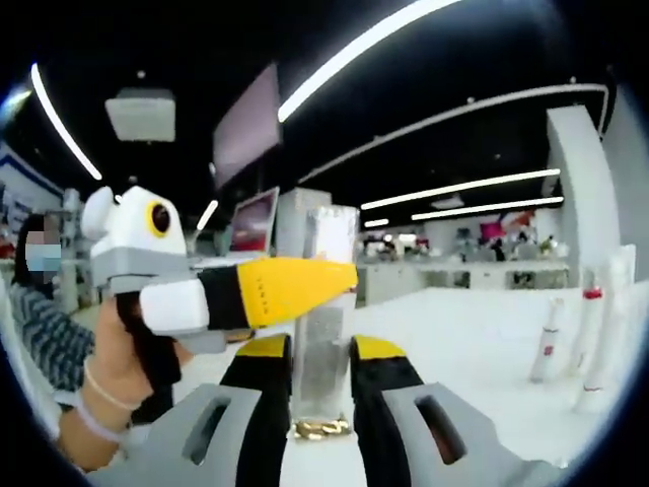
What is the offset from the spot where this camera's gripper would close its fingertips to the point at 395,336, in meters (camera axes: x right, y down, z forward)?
(0.159, 0.163, 0.321)

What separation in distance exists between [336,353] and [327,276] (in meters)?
0.042

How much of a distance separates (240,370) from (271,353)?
0.72 inches

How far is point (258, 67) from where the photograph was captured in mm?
1602

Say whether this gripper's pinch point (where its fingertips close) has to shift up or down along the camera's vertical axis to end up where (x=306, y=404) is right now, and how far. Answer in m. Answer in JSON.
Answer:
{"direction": "down", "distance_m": 0.033}

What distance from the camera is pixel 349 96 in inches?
87.35

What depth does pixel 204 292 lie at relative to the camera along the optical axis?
0.080m

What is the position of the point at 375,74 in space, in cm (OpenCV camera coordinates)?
(58.0, -184.4, 177.9)

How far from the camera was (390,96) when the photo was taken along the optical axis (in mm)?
2101

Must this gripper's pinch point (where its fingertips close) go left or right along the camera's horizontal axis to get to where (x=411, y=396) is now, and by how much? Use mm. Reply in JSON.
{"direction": "right", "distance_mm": 19}

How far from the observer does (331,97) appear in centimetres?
226.2

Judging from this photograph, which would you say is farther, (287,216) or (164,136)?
(287,216)

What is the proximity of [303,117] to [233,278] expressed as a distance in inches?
124.37

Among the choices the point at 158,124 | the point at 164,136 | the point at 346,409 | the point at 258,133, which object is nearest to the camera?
the point at 346,409

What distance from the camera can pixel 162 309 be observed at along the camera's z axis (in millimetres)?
72

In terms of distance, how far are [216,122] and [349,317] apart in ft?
10.425

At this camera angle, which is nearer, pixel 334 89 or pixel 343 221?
pixel 343 221

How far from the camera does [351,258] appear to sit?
10.2 cm

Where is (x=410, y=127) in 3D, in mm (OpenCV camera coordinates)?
(1196, -1581, 2472)

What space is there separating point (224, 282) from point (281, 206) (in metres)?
5.068

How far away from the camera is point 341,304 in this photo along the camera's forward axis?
0.318ft

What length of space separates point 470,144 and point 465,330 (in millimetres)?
3562

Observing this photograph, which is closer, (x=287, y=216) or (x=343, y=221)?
(x=343, y=221)

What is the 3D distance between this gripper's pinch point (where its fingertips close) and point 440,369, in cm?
27.7

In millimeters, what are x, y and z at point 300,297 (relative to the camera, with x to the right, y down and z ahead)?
(-9, 21, 82)

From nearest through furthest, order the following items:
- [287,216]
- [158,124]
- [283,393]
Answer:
[283,393] → [158,124] → [287,216]

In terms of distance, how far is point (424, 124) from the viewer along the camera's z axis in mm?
2327
